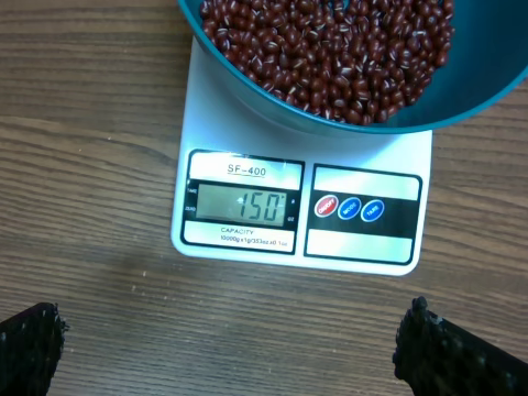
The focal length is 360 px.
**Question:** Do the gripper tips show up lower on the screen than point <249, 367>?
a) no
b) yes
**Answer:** a) no

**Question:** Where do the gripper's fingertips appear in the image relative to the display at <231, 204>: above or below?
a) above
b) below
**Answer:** b) below

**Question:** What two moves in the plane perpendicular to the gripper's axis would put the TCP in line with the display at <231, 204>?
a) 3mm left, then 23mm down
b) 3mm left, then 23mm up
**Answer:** a) 3mm left, then 23mm down

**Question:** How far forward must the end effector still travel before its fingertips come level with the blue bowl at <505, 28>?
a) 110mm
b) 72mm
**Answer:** a) 110mm

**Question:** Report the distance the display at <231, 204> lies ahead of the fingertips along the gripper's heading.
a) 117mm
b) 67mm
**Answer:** a) 117mm

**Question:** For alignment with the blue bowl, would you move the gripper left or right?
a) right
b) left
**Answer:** a) right

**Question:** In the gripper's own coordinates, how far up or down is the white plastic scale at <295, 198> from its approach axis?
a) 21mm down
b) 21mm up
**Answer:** a) 21mm down

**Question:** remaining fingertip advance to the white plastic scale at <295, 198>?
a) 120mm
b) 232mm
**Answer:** a) 120mm

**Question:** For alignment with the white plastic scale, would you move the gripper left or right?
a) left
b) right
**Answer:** b) right

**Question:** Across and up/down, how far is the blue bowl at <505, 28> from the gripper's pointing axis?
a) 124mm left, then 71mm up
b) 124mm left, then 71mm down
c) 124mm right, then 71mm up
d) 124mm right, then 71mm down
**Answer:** c) 124mm right, then 71mm up

